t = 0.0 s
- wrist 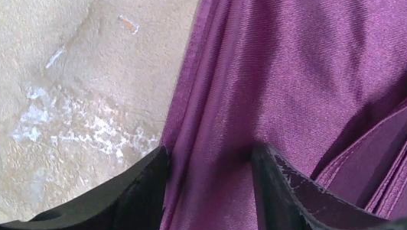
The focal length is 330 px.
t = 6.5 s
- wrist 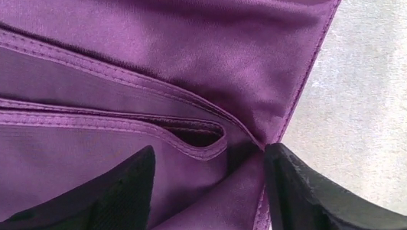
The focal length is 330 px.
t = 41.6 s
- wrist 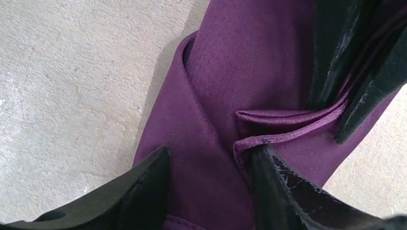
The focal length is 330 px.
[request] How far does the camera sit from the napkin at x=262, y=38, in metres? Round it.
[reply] Around 0.15 metres
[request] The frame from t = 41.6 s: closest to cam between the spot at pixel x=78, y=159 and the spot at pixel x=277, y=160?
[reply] The spot at pixel x=277, y=160
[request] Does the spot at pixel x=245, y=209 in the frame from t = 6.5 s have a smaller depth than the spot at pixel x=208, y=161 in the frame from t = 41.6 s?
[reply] No
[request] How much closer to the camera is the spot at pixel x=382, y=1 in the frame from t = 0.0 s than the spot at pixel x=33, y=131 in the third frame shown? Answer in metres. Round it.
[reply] 0.02 metres
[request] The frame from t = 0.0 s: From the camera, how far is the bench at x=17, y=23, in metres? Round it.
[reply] Around 0.15 metres
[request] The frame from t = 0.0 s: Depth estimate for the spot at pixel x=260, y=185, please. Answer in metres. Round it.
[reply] Around 0.13 metres
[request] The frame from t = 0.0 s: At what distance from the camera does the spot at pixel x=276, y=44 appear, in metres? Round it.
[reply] Around 0.13 metres
